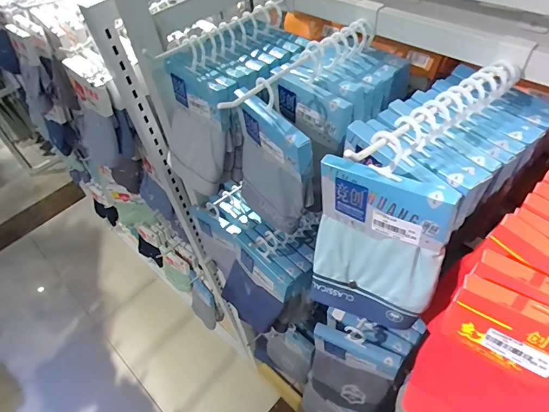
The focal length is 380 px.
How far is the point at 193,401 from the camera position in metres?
1.58

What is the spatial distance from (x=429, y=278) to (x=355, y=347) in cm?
23.5

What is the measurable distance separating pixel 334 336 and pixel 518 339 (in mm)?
310

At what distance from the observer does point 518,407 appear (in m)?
0.30

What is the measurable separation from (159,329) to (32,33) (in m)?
1.40

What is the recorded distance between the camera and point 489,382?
1.005 feet

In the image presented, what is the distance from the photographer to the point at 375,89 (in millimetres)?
456

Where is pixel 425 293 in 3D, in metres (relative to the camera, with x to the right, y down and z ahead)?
(0.143, 0.082, 0.361)

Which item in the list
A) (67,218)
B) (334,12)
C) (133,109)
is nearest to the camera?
(334,12)

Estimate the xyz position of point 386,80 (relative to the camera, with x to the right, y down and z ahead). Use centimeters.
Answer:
(13.6, -15.3, 46.5)

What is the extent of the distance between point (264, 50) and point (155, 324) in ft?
5.47

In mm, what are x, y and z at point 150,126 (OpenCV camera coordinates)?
(-230, -148, 713)

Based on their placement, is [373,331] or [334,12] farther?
[334,12]

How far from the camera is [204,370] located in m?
1.66

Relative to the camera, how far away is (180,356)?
173.2 centimetres

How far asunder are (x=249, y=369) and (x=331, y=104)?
146.3cm

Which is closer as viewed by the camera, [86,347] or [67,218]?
[86,347]

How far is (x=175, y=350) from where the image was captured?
1.76 metres

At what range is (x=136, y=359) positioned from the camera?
1.79 m

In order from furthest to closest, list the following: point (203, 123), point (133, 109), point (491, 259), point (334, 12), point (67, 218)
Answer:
1. point (67, 218)
2. point (133, 109)
3. point (334, 12)
4. point (203, 123)
5. point (491, 259)

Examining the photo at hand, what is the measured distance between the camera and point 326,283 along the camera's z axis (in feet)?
1.39

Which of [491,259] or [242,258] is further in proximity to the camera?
[242,258]

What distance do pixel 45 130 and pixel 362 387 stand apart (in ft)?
4.13
